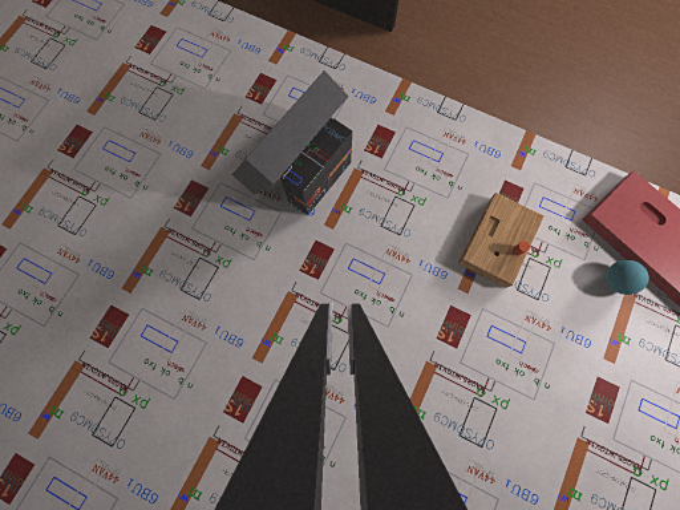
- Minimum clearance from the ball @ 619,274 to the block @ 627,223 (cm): 1.2
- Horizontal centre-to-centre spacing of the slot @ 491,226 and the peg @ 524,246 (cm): 4.4
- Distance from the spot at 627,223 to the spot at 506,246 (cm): 15.9
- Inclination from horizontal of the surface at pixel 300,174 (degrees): 0
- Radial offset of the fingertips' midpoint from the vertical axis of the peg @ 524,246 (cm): 24.7
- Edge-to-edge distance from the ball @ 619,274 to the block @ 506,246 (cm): 9.6
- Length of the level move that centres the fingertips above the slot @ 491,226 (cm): 23.9
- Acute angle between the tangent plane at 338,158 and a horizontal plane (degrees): 89
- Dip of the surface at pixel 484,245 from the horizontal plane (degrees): 0
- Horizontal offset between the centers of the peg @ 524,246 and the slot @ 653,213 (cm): 18.6
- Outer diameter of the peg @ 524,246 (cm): 1.3
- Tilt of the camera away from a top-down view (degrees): 15
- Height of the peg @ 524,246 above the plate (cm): 2.0
